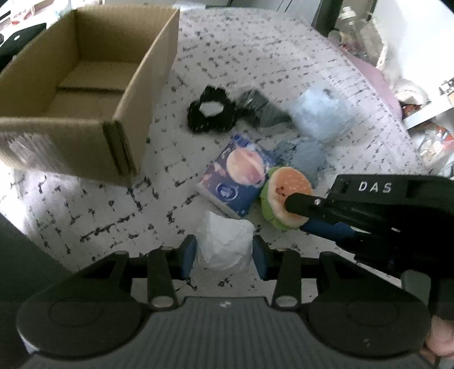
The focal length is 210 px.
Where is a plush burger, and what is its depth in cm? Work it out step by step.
Pixel: (287, 193)
Opposite edges: (278, 228), (292, 168)
Size in pixels = sqrt((292 - 278)**2 + (228 - 168)**2) = 62 px
True size ~ 5.7 cm
Distance from the camera = focal length * true size / size in pixels = 210 * 5.7 / 62 = 19.3 cm
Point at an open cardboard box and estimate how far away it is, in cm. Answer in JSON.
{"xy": [136, 94], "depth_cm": 12.6}
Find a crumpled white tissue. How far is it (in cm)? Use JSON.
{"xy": [226, 244], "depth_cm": 13.1}
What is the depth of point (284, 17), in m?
0.43
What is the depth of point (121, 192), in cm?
18.5
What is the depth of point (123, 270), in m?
0.08
